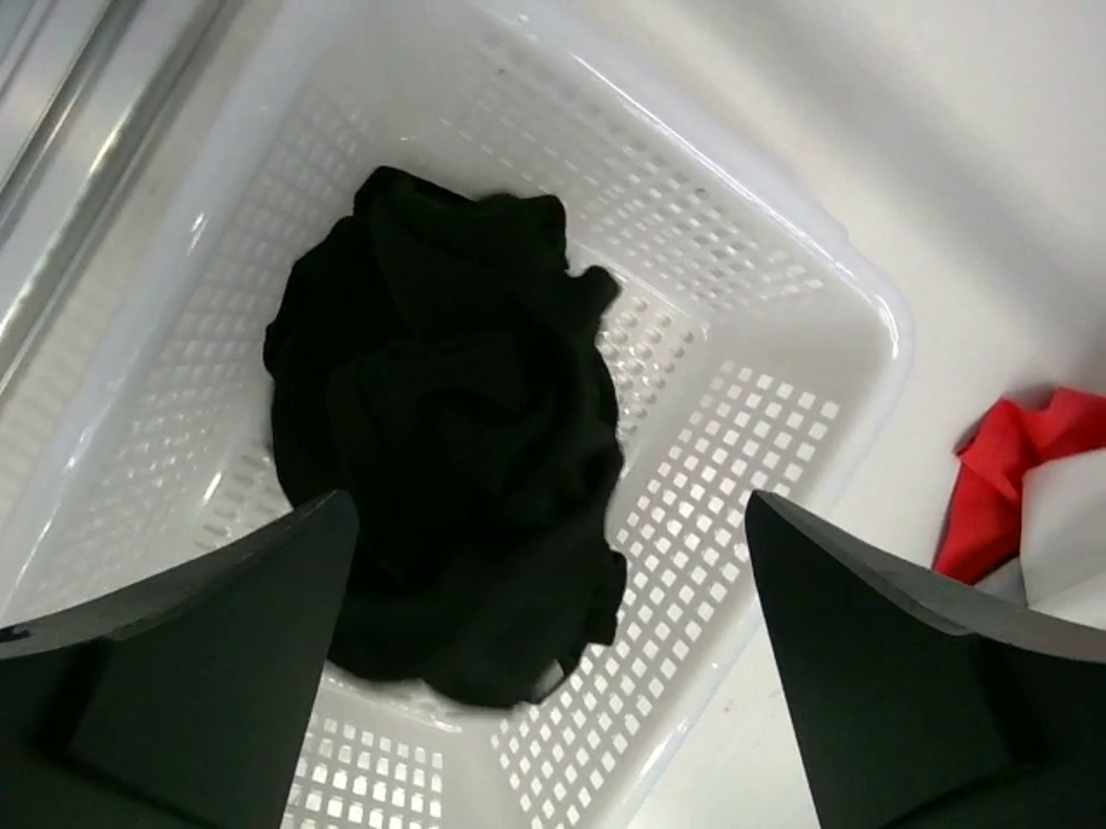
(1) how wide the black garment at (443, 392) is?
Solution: 14.6 cm
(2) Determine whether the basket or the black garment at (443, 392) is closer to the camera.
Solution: the black garment
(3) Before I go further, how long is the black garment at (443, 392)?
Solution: 22.0 cm
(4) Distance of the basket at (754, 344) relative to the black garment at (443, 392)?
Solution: 16.1 cm
